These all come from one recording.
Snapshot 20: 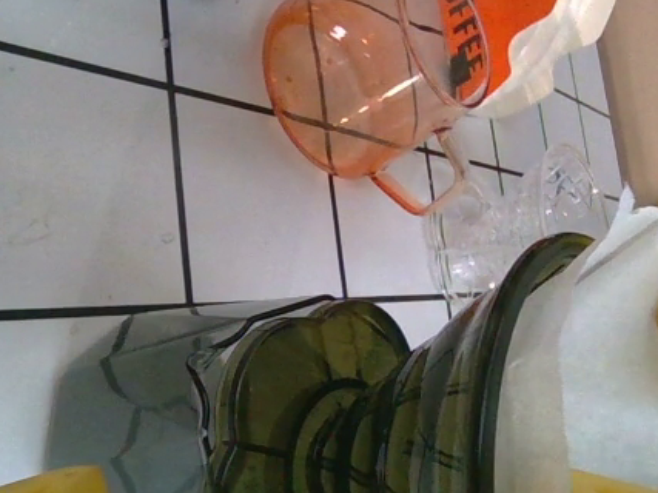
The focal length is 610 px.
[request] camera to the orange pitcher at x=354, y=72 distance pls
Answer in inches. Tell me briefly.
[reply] 14.7 in.
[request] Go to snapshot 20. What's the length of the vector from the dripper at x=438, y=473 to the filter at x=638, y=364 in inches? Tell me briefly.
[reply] About 2.3 in, straight-line.
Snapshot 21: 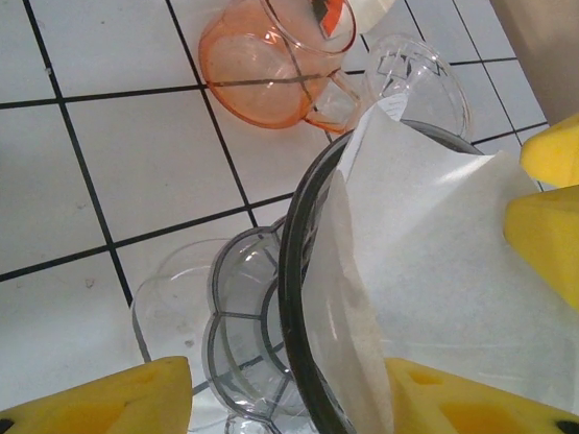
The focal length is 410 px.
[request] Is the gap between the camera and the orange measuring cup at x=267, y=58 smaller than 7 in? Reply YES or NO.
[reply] NO
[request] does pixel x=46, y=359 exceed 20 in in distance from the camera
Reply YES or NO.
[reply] NO
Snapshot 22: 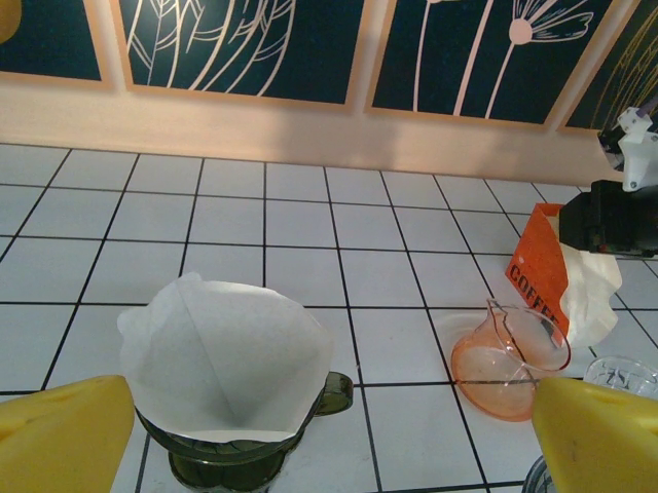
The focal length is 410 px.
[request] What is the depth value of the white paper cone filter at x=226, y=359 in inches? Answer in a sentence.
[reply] The camera is 10.1 in from the white paper cone filter at x=226, y=359.
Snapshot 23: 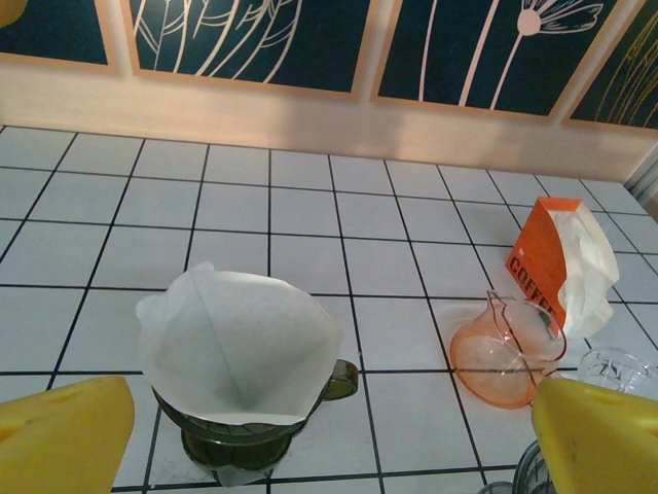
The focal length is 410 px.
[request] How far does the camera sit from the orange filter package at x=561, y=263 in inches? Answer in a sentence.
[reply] I'd estimate 18.4 in.
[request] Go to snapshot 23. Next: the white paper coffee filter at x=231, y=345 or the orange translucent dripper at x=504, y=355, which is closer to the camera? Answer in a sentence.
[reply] The closer one is the white paper coffee filter.
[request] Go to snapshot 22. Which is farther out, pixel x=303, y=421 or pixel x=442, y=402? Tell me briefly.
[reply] Pixel x=442, y=402, by depth.
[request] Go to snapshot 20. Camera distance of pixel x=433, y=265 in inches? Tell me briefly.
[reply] Roughly 15.8 in.
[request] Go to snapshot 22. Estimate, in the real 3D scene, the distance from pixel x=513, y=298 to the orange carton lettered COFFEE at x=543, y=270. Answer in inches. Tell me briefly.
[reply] Roughly 2.6 in in a straight line.
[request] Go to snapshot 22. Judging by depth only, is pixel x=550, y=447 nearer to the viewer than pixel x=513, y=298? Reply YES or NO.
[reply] YES
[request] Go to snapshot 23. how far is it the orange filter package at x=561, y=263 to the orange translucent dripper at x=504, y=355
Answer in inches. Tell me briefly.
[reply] 5.0 in or so.
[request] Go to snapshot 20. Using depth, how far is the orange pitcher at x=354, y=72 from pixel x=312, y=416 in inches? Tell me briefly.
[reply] Just about 10.2 in.
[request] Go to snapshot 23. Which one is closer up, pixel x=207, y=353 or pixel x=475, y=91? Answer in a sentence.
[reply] I'd say pixel x=207, y=353.
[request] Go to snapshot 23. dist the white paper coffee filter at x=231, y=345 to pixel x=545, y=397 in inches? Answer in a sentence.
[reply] I get 8.3 in.
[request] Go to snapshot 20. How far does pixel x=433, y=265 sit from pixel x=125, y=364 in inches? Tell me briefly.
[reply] Looks like 9.5 in.
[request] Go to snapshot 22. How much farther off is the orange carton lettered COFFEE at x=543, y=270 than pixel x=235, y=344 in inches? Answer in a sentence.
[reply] The gap is 9.5 in.
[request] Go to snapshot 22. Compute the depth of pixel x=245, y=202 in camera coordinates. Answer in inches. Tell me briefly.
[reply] 23.5 in or so.
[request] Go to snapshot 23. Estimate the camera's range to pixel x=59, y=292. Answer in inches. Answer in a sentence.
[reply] It's about 17.1 in away.
